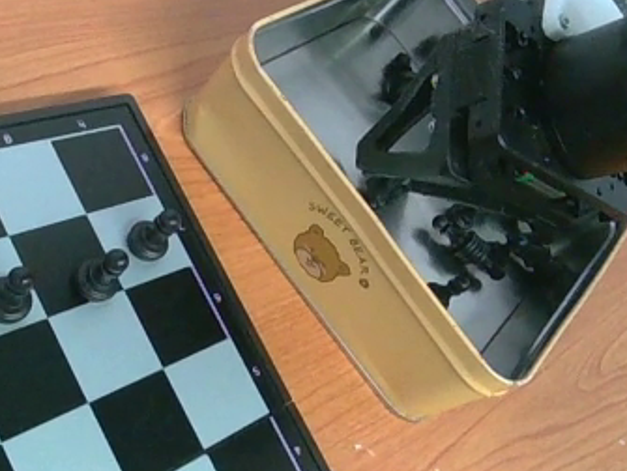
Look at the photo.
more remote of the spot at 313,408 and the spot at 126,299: spot at 313,408
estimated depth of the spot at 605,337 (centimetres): 46
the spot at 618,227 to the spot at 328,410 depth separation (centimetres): 11
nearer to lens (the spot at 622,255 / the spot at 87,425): spot at 87,425
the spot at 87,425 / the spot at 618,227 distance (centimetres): 31
